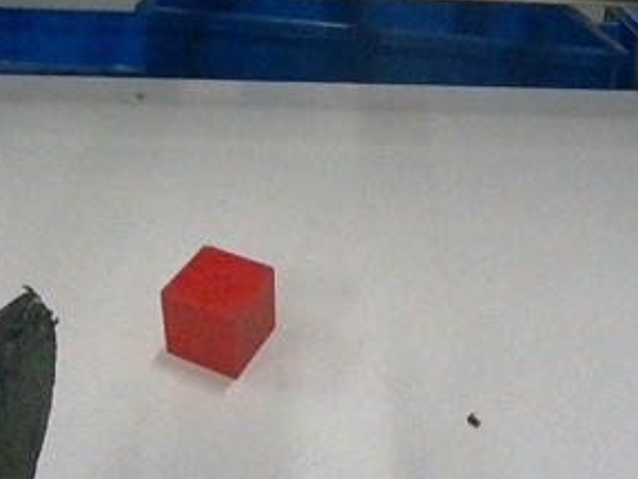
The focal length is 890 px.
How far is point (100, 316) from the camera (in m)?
0.396
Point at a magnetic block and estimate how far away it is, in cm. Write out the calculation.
Position in the image: (218, 304)
Endpoints: (166, 288), (271, 330)
Apparent size = √((271 − 166)² + (330 − 288)²) = 113 px
True size ≈ 4.9 cm
Distance = focal length × true size ÷ apparent size = 890 × 4.9 ÷ 113 = 38.6 cm
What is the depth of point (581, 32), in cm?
89.4
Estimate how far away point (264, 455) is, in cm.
33.4
